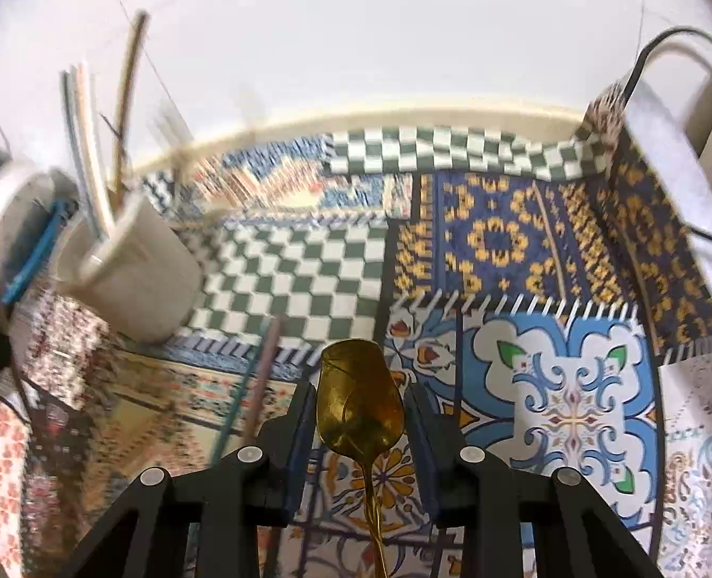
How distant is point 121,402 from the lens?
0.619 ft

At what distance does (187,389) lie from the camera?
7.30 inches

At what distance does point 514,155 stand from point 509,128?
0.026 meters

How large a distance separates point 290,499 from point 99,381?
0.811 ft

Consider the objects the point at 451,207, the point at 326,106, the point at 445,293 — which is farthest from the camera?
the point at 326,106

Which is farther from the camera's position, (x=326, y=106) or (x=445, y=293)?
(x=326, y=106)

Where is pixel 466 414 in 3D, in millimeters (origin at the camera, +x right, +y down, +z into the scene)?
(55, 62, 148)

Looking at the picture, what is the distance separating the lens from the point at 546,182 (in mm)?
228

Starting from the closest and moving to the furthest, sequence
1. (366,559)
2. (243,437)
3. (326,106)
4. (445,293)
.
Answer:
1. (366,559)
2. (243,437)
3. (445,293)
4. (326,106)

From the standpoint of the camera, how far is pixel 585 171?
0.211 m

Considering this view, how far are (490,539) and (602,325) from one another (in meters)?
0.172

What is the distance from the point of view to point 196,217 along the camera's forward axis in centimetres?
28.0

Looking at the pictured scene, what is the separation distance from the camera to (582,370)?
0.147 meters

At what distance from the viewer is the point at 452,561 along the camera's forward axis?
11.0 centimetres

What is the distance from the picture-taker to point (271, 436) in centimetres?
8.3

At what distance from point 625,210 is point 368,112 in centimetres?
21.9

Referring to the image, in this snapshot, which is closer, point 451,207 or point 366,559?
point 366,559

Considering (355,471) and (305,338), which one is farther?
(305,338)

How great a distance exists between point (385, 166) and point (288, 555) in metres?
0.284

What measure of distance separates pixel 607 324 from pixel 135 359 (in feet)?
1.092

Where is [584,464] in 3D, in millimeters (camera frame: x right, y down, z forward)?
(119, 88, 120)

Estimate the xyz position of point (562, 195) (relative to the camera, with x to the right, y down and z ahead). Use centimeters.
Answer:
(16.7, -7.9, 21.9)

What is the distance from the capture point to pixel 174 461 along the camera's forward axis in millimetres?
160
